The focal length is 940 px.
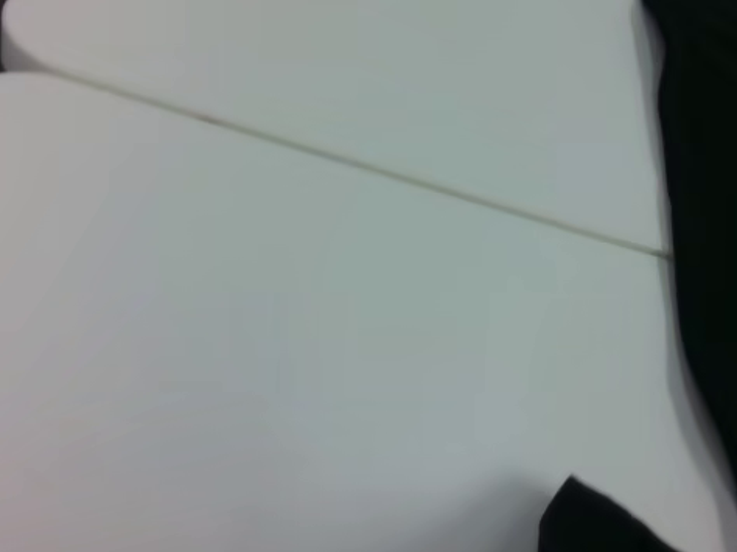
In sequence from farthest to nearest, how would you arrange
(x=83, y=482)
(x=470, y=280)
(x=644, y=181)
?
(x=644, y=181)
(x=470, y=280)
(x=83, y=482)

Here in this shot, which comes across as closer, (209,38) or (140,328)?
(140,328)

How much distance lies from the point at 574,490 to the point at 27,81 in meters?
0.222

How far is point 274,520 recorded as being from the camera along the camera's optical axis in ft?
0.795

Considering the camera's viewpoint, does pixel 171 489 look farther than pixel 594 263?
No

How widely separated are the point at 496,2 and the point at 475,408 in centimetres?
24.5

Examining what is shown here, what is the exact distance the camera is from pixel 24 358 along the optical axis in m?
0.251

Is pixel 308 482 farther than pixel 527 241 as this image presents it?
No

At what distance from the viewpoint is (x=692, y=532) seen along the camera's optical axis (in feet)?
0.925

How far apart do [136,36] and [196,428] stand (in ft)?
0.566

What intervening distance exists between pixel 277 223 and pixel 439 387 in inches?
3.06

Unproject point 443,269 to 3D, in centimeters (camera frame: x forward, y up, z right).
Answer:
(32.4, 0.2, 2.6)

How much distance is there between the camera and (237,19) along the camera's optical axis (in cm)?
38.5

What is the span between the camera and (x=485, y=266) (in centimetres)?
33.1

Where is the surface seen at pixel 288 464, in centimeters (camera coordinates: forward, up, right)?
(25.5, -5.1, -2.2)

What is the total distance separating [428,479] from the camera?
265 mm

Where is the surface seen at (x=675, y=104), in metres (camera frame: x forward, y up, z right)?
(0.439, 0.078, 0.140)

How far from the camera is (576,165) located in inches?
15.30

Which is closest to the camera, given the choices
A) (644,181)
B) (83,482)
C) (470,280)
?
(83,482)

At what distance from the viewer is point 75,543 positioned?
22.3cm

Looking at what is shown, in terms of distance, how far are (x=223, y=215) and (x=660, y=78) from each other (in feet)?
0.811

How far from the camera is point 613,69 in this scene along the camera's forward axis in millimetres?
450

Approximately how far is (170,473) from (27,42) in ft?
0.578
